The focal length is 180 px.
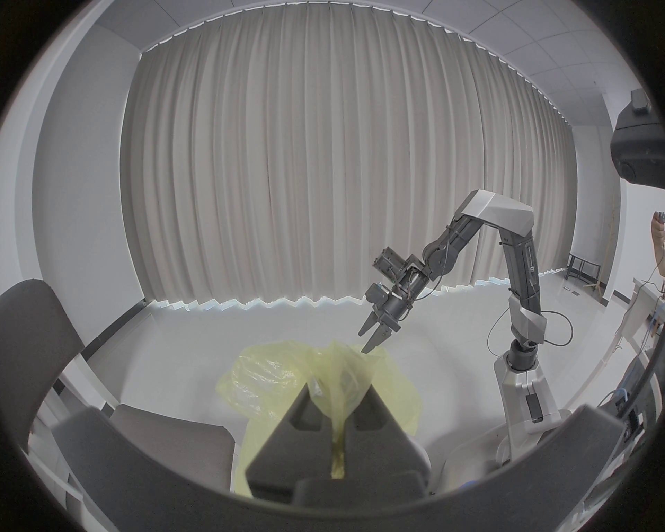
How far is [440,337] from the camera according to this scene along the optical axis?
103.1 centimetres

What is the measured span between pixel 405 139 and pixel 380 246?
0.853 m

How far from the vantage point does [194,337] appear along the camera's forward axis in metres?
1.055

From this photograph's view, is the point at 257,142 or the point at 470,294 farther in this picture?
the point at 470,294

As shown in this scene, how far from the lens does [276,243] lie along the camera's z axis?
137.4cm

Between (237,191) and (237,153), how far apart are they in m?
0.302

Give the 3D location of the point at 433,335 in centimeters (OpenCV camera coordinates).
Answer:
(66.2, 46.1, 106.0)

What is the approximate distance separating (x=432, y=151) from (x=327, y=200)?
918 mm

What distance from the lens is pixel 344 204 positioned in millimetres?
1279

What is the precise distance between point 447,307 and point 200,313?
7.031ft

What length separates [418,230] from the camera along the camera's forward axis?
1369mm

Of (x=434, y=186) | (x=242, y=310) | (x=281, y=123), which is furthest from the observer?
(x=242, y=310)

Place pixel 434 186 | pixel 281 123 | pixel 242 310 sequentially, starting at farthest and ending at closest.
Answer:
1. pixel 242 310
2. pixel 434 186
3. pixel 281 123

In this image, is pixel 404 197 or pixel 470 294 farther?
pixel 470 294

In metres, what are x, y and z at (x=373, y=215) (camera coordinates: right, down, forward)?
(0.301, -0.385, 1.323)

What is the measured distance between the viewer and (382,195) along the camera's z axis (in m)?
1.266

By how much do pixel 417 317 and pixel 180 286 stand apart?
206.6cm

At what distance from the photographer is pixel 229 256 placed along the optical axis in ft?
4.381

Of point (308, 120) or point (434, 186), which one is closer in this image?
point (308, 120)

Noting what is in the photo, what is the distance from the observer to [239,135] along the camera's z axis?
3.494 feet

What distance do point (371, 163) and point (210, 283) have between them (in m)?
1.671

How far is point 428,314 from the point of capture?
127.7cm

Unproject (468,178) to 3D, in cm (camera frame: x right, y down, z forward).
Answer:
(112.8, -73.7, 119.6)
